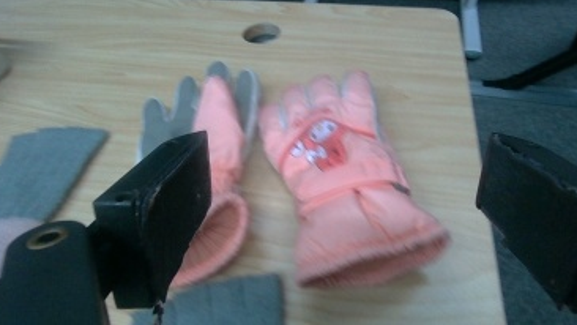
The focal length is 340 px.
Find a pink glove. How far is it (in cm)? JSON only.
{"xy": [369, 235], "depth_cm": 19.2}
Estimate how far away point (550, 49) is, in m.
1.374
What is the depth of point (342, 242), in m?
0.192
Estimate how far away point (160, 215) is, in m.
0.068
